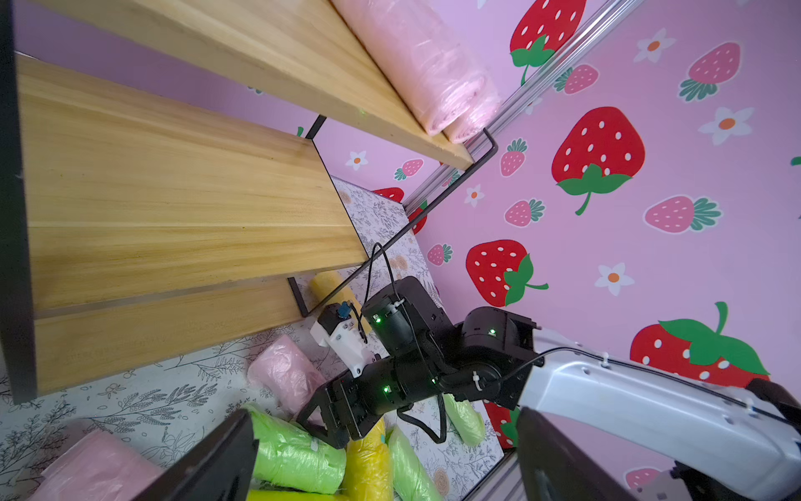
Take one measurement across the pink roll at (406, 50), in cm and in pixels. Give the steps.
True size ~ 5.2 cm
Endpoints: (381, 69), (444, 23)
Size in pixels = sqrt((444 - 381)**2 + (69 - 23)**2) = 78 px
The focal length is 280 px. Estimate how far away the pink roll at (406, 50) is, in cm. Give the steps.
Distance = focal length * true size / size in pixels = 280 * 5.2 / 78 = 18.7 cm
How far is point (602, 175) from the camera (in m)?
0.600
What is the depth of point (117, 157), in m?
0.221
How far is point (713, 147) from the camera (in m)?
0.494
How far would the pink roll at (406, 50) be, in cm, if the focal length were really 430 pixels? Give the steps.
Distance = focal length * true size / size in pixels = 430 * 5.2 / 78 = 28.7 cm
